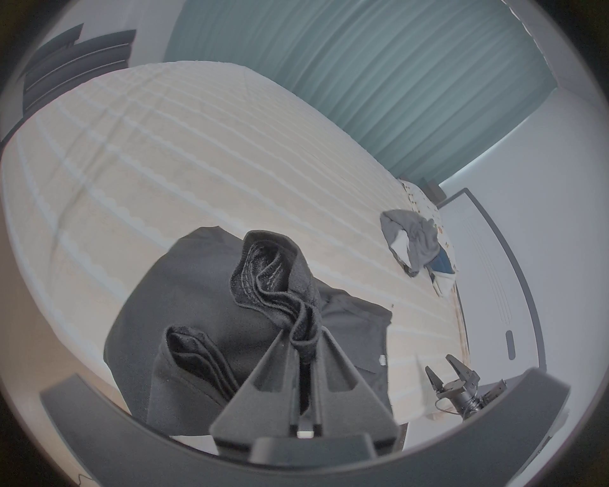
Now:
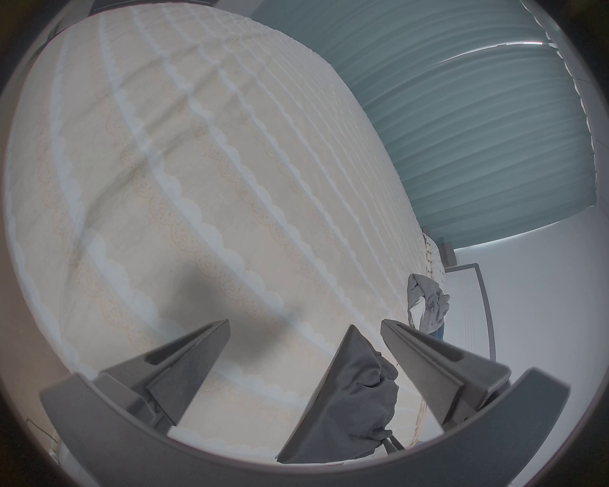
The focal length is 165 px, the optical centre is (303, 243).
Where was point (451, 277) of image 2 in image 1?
[445, 211]
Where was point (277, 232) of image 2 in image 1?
[171, 198]
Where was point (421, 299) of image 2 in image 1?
[400, 232]
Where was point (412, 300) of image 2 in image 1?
[390, 236]
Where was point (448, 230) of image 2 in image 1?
[425, 169]
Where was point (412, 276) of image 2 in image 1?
[383, 214]
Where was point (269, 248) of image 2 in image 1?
[165, 209]
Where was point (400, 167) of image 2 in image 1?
[351, 128]
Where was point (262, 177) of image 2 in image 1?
[158, 169]
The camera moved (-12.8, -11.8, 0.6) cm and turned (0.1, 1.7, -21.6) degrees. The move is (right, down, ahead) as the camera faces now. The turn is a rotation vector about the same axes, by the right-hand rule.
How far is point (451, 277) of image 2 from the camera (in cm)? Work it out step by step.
Match in image 1: (445, 211)
Lens distortion: too large to triangulate
Depth ≈ 117.0 cm
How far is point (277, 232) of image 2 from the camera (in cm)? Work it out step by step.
Match in image 1: (171, 198)
Lens distortion: too large to triangulate
Depth ≈ 18.3 cm
